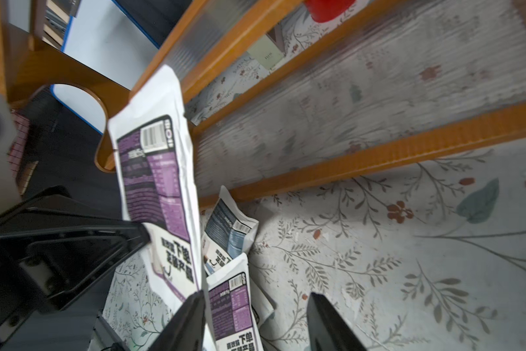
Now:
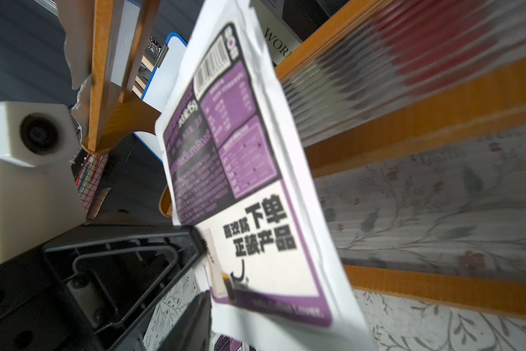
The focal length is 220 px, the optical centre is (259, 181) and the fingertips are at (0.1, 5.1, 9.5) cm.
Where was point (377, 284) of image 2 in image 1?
[292, 182]
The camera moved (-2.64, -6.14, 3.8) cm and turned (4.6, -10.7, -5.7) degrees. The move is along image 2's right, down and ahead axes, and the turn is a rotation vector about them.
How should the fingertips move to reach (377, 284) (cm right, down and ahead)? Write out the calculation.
Match in image 1: (292, 182)
Lens distortion: small, but non-square pixels can throw off triangulation
Estimated depth ~ 20.4 cm
Right of the camera ~ 11.0 cm
Down from the camera ~ 8.9 cm
Offset = (right, down, depth) - fingertips = (11.0, 8.9, 20.4) - (0.1, 5.1, 9.5) = (10.9, 3.8, 10.9) cm
If I closed now, would that point be between the fingertips? no
